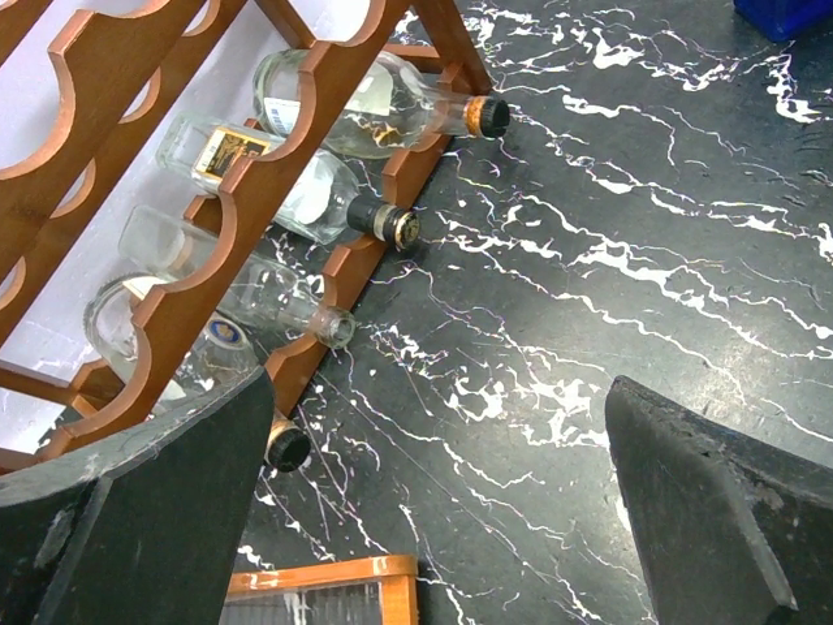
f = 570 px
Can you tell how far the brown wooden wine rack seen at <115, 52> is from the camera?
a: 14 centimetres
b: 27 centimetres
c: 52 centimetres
b: 27 centimetres
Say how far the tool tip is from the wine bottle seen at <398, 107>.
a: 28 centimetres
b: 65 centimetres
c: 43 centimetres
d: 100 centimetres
c: 43 centimetres
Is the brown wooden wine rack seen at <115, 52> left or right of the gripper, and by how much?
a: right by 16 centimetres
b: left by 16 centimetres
b: left by 16 centimetres
